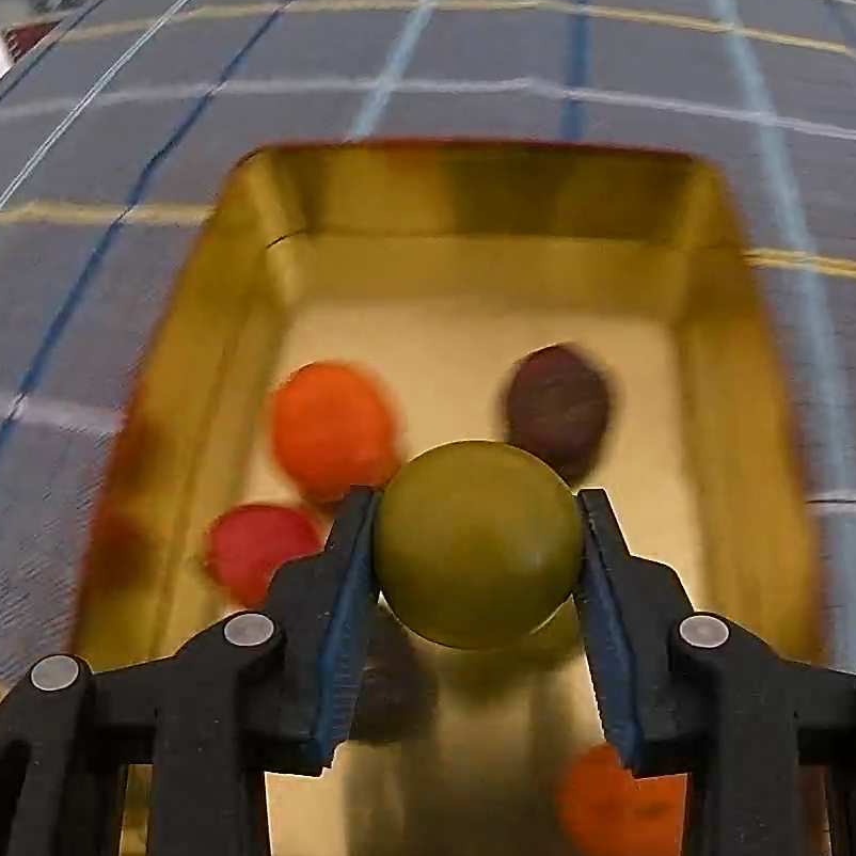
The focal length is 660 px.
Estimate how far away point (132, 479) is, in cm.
16.0
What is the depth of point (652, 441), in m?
0.209
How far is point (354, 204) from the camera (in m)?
0.249
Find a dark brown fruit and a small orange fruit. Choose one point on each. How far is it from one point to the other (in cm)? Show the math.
Dark brown fruit: at (555, 395), depth ~ 19.0 cm
Small orange fruit: at (330, 419), depth ~ 17.9 cm
Difference across the image ~ 6.4 cm
Depth difference = 19.0 - 17.9 = 1.1 cm
Total distance = sqrt(difference across the image**2 + depth difference**2) = sqrt(6.4**2 + 1.1**2) = 6.5 cm
